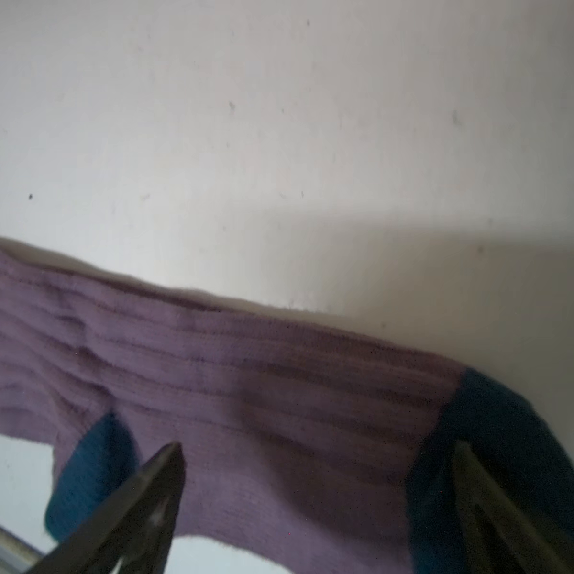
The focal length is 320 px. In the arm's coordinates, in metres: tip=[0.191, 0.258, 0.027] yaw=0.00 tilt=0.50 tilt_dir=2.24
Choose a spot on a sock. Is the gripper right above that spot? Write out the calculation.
Sock: pixel (302, 413)
Where the gripper would land: (325, 435)
Offset right in the picture: about -0.009 m
Offset up in the picture: about 0.006 m
Picture right, in the arm's axes = (cos(yaw), sin(yaw)) = (cos(0.00), sin(0.00)) = (1.000, 0.000)
Picture up, in the arm's axes = (-sin(yaw), cos(yaw)) = (0.000, 1.000)
Move = offset right * picture right + offset up * picture up = -0.009 * (1.000, 0.000) + 0.006 * (0.000, 1.000) = (-0.009, 0.006) m
New position = tip + move = (0.191, 0.258) + (-0.009, 0.006) = (0.182, 0.264) m
Length of the move = sqrt((-0.009)^2 + 0.006^2) = 0.011 m
Lined up (within 0.02 m)? 0.011 < 0.02, so yes
